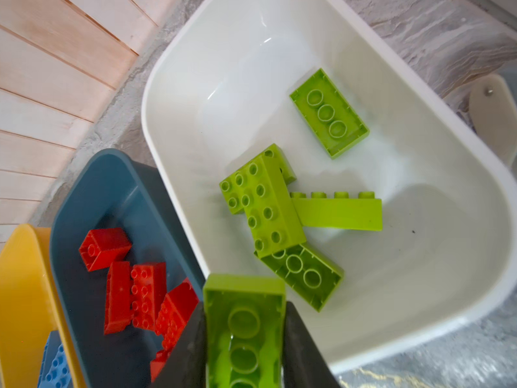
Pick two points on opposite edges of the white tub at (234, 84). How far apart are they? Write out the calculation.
Actual size ≈ 24.9 cm
Opposite edges: (175, 37), (459, 327)
Apparent size = √((459 - 175)² + (327 - 37)²) = 406 px
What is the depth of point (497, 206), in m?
0.094
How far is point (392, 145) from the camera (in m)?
0.158
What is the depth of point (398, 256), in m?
0.157
